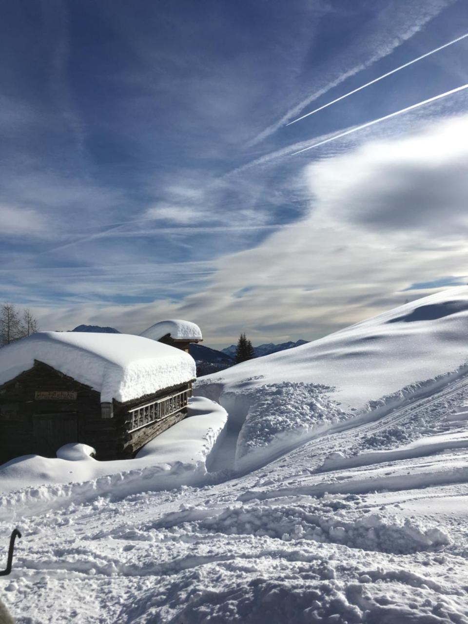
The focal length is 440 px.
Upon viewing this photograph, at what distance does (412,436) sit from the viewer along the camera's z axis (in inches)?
428

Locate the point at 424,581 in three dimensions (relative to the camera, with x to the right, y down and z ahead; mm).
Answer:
(1795, 2533, 4160)

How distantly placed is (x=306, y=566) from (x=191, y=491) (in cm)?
497

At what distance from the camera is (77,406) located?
1197 centimetres

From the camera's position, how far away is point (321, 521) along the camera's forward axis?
5996mm

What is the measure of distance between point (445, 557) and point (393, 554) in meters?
0.55

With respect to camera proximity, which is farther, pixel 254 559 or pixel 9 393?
pixel 9 393

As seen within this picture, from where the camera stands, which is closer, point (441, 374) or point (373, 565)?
point (373, 565)

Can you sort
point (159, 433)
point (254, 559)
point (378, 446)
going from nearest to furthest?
1. point (254, 559)
2. point (378, 446)
3. point (159, 433)

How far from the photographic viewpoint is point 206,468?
40.1ft

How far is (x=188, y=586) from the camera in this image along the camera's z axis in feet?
15.2

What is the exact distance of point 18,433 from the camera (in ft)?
40.3

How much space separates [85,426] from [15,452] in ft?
7.49

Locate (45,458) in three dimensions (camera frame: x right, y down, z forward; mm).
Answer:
(-4370, 3409, 10258)

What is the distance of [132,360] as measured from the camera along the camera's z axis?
12.3 metres

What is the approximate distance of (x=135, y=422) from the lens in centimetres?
1253

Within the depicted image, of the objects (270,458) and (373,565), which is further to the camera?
(270,458)

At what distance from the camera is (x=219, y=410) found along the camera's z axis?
1886 centimetres

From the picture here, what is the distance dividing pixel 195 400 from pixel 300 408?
295 inches

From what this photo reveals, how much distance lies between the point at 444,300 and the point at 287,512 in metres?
31.3

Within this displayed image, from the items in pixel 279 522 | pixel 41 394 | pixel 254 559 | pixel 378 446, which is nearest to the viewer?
pixel 254 559

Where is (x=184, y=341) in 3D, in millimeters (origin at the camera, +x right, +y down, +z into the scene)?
(-2930, 1746, 26188)

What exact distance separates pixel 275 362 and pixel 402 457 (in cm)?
1688
